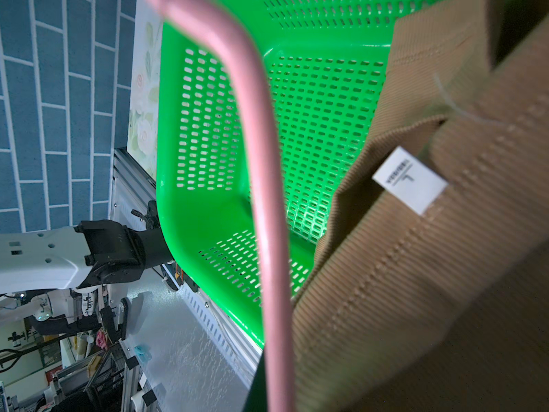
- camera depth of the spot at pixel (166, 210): 0.26 m.
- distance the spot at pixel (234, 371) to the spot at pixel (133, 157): 0.45 m.
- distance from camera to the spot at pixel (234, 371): 0.37 m.
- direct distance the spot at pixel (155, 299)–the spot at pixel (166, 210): 0.36 m.
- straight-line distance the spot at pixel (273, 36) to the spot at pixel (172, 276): 0.41 m.
